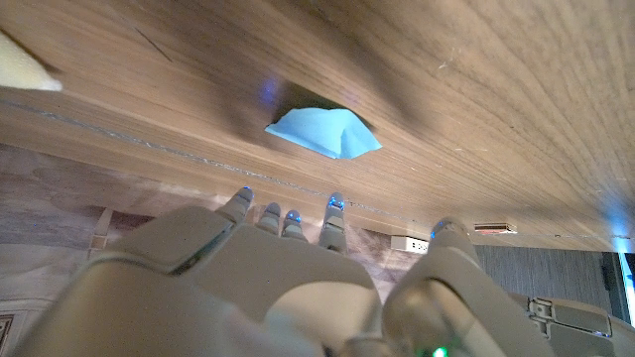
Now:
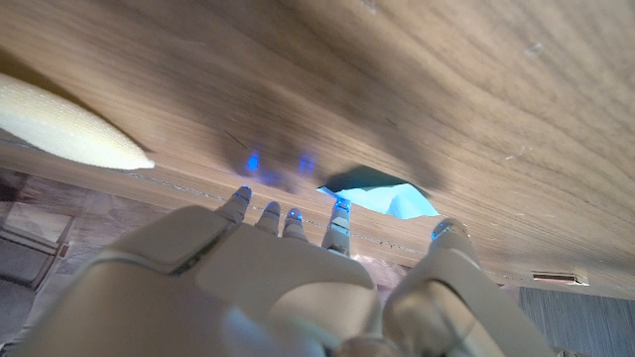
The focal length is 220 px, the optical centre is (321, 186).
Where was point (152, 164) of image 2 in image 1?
[56, 86]
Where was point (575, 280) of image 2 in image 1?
[507, 228]
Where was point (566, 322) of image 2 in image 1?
[501, 276]
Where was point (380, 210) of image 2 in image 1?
[333, 155]
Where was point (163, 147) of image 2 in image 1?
[69, 62]
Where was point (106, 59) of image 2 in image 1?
out of view
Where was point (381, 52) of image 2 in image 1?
out of view
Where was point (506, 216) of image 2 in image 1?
[447, 153]
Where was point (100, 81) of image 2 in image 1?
out of view
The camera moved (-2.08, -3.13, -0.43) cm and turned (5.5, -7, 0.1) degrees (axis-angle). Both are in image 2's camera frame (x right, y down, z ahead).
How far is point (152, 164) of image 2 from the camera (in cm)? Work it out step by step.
In image 1: (56, 86)
Lens distortion: small, but non-square pixels can throw off triangulation
Estimated depth ≈ 18.5 cm
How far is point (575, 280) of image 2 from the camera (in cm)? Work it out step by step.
In image 1: (507, 228)
Lens distortion: small, but non-square pixels can throw off triangulation
Estimated depth ≈ 34.7 cm
